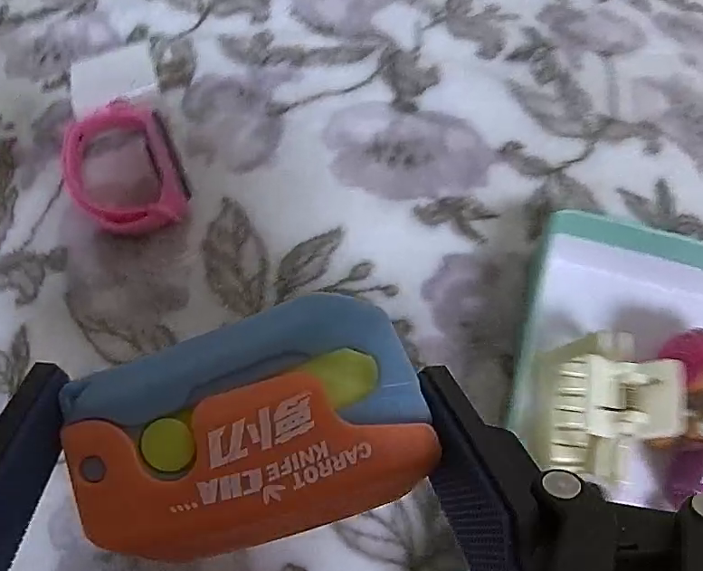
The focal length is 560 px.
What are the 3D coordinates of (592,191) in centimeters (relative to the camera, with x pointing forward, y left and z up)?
(22.9, -10.8, 3.8)

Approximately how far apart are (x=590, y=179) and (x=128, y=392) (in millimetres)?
212

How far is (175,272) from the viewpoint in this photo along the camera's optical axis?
0.210 meters

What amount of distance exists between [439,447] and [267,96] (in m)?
0.202

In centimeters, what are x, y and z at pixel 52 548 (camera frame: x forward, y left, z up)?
(16.0, 9.9, -9.7)

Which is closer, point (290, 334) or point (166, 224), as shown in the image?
point (290, 334)

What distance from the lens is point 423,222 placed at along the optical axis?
22.2cm

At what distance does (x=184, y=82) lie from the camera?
0.838ft

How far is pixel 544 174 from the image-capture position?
0.232 metres

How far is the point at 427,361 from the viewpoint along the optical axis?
19.7cm

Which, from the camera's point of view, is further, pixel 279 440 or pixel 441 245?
pixel 441 245

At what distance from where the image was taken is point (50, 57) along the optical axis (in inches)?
10.53

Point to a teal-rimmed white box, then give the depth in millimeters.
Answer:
[566,235], 199 millimeters

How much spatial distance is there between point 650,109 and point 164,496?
28.0 centimetres

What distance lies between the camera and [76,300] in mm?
203

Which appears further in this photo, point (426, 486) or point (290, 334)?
point (426, 486)

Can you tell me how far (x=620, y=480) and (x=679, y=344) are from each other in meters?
0.050

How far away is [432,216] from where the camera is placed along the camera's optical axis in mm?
223
